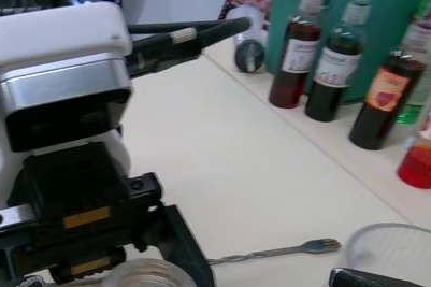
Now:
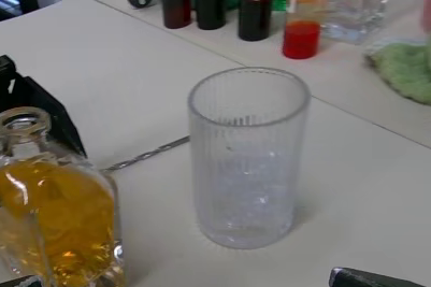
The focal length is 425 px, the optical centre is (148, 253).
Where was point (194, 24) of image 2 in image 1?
[301, 108]
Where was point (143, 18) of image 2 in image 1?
[247, 85]
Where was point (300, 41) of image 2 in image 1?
[422, 168]
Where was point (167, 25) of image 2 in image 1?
[271, 100]
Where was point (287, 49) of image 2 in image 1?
[404, 172]
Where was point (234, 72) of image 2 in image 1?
[402, 228]
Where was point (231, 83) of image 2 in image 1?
[392, 238]
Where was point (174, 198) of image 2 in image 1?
out of view
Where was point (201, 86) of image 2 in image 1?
[361, 237]
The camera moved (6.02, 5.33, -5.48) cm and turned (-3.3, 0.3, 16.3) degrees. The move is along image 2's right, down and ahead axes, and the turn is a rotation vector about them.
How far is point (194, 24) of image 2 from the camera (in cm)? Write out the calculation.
Match in image 1: (301, 108)
Lens distortion: small
Without the rotation = (301, 108) rotated by (3.3, -0.3, -16.3) degrees = (251, 43)
Parallax in x = 251 − 194 = 57 px
Pixels from centre = 251 − 148 = 103 px
Depth = (focal length × move right − pixels from centre × move ahead) ÷ parallax = (425 × 6.02 − 103 × (-5.48)) ÷ 57 = (2558.5 − (-564.44)) ÷ 57 = 3122.94 ÷ 57 = 54.8 cm
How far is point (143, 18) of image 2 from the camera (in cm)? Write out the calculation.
Match in image 1: (247, 85)
Lens distortion: small
Without the rotation = (247, 85) rotated by (3.3, -0.3, -16.3) degrees = (191, 35)
Parallax in x = 191 − 143 = 48 px
Pixels from centre = 191 − 148 = 43 px
Depth = (focal length × move right − pixels from centre × move ahead) ÷ parallax = (425 × 6.02 − 43 × (-5.48)) ÷ 48 = (2558.5 − (-235.64)) ÷ 48 = 2794.14 ÷ 48 = 58.2 cm
